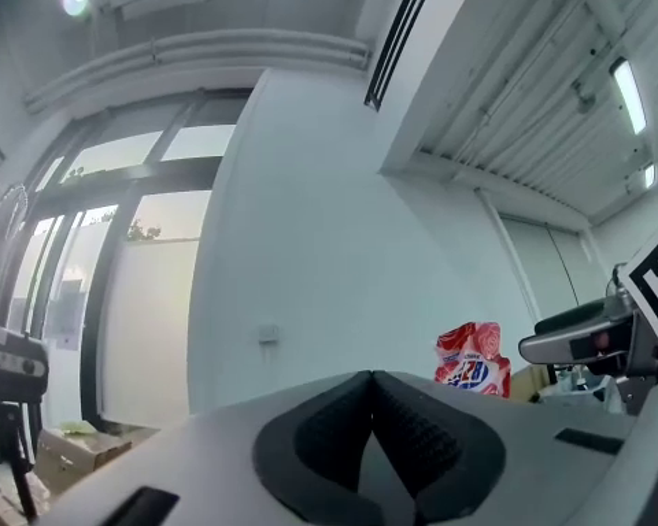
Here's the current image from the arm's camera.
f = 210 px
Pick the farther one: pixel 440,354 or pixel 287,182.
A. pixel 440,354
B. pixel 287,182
B
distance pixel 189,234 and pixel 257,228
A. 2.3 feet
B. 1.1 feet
A
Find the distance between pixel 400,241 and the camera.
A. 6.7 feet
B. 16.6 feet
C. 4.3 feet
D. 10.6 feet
C
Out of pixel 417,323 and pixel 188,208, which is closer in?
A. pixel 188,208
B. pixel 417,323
B
